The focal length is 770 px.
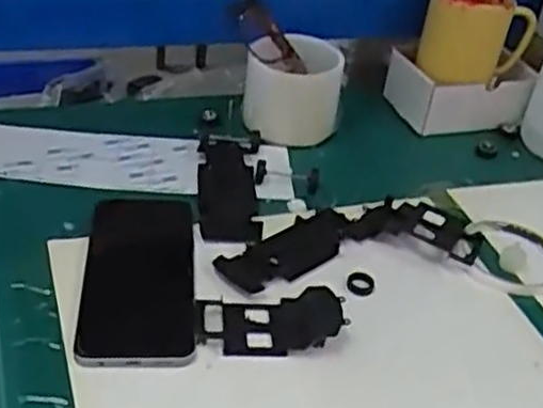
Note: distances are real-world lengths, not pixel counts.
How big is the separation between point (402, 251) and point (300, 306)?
106 millimetres

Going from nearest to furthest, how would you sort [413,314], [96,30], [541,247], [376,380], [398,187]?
[376,380], [413,314], [541,247], [398,187], [96,30]

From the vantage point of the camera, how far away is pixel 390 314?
0.534 m

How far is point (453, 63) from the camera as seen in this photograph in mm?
748

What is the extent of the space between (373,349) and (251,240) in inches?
5.29

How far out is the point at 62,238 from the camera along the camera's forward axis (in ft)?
1.854

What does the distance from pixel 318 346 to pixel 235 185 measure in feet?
0.599

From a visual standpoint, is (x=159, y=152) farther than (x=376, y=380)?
Yes

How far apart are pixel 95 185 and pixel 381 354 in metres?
0.270

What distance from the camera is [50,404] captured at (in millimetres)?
444

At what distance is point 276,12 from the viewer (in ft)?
2.320

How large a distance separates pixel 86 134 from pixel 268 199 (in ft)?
0.578

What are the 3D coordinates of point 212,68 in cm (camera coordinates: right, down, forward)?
(-8.4, -19.4, 110.8)

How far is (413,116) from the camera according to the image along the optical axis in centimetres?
75.1

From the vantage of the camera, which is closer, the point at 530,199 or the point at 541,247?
the point at 541,247

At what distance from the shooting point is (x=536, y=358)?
0.513m

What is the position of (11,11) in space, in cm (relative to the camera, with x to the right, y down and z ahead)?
(-23.1, -17.1, 68.7)

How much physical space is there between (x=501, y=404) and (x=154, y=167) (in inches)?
13.23

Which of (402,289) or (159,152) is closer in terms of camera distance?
(402,289)

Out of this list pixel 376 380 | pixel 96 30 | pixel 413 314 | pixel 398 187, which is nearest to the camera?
pixel 376 380

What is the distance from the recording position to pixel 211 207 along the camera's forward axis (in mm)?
610

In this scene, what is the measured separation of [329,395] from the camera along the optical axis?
0.474m

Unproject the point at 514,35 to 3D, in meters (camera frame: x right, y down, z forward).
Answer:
(0.238, -0.165, 0.751)
